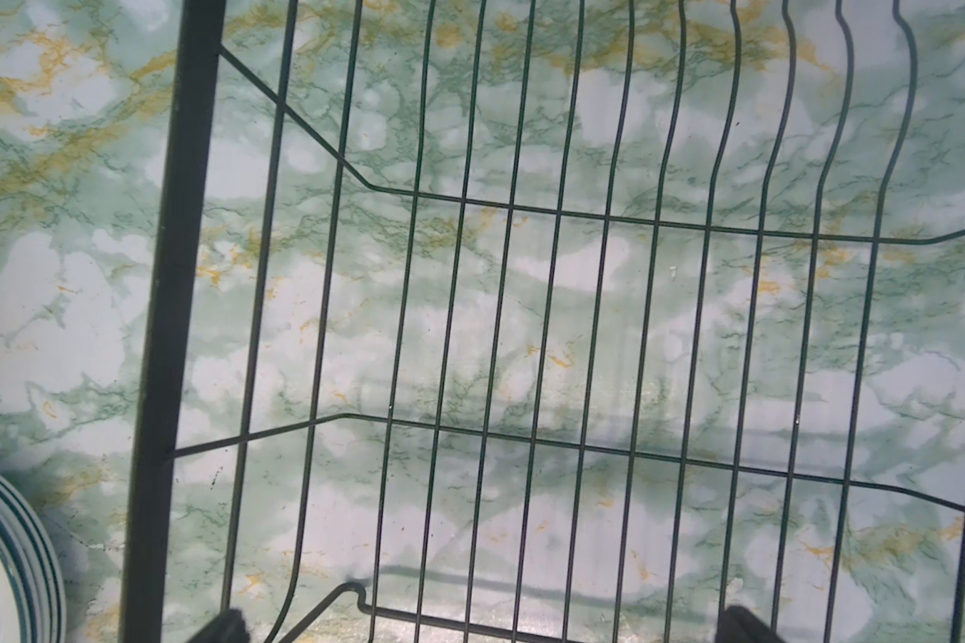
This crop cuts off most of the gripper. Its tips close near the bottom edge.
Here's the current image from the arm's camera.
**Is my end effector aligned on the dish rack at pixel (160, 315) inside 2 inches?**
Nope.

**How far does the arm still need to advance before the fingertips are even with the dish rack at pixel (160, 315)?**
0.065 meters.

